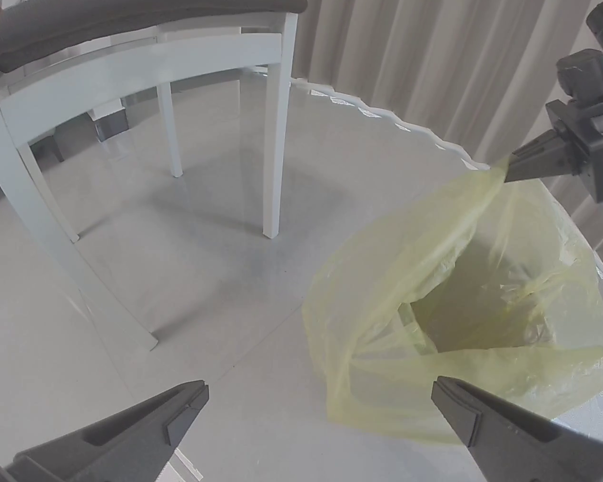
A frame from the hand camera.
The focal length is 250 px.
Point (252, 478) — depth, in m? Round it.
0.25 m

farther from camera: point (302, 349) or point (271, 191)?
Point (271, 191)

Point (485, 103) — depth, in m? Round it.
0.92 m

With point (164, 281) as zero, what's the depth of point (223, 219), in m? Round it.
0.13 m

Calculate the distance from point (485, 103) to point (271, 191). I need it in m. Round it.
1.18 m

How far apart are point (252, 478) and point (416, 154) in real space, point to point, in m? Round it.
1.19 m

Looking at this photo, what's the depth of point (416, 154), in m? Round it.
1.00 m

